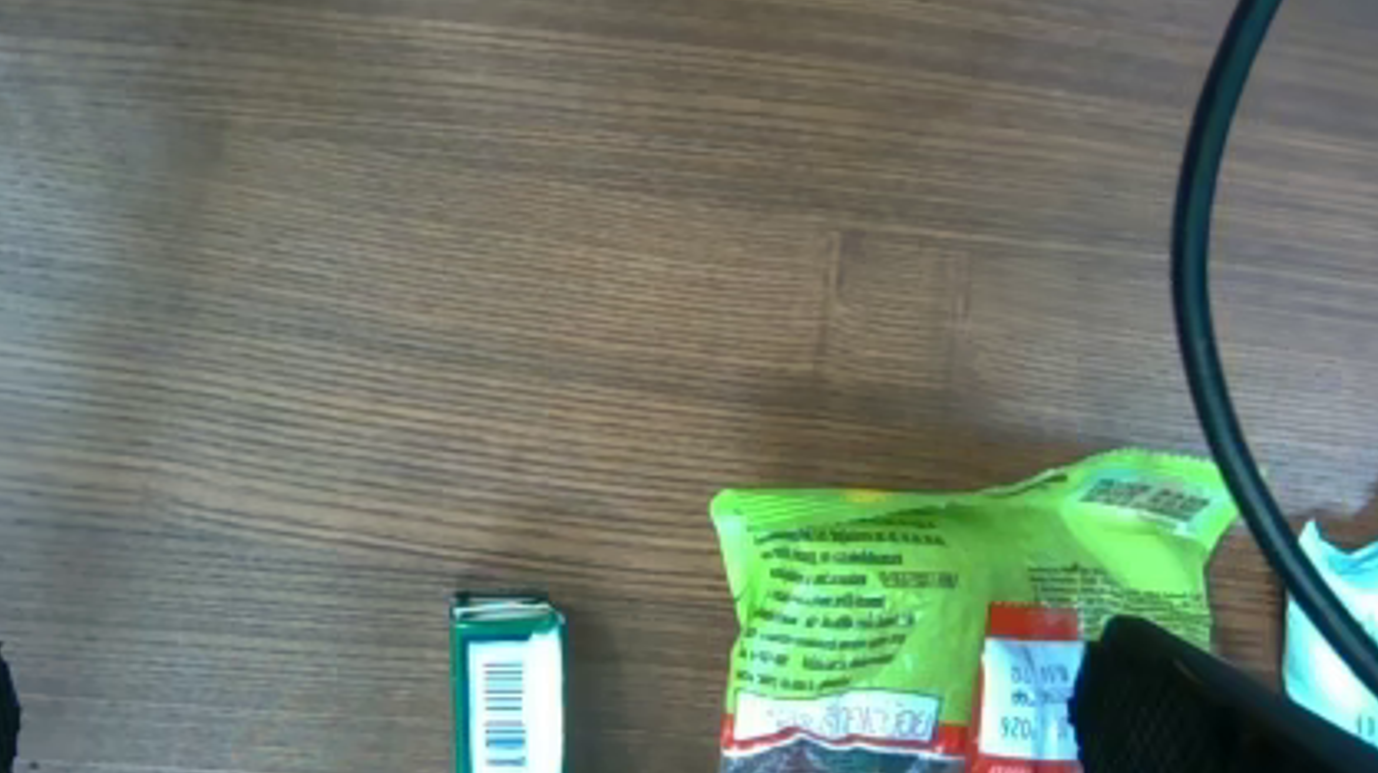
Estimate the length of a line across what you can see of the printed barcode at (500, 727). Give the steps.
Actual size ≈ 2.2 cm
Opposite edges: (500, 662), (500, 768)
Size in the image = 768 - 662 = 106 px
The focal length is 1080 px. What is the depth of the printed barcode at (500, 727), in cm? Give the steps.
Distance from the camera = focal length * actual size / size in the image = 1080 * 2.2 / 106 = 22.4 cm
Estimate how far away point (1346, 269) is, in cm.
30.1
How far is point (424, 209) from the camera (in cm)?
27.7
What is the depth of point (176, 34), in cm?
27.6
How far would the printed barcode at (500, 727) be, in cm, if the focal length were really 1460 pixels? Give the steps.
Distance from the camera = focal length * actual size / size in the image = 1460 * 2.2 / 106 = 30.3 cm
